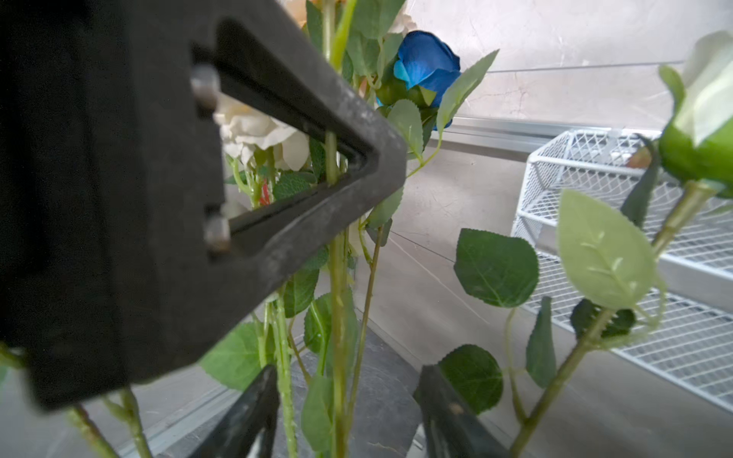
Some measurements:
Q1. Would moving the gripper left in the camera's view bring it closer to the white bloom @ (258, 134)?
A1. yes

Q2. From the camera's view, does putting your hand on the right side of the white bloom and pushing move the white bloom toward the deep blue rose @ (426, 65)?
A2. no

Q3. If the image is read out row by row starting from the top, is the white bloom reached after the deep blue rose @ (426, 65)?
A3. yes

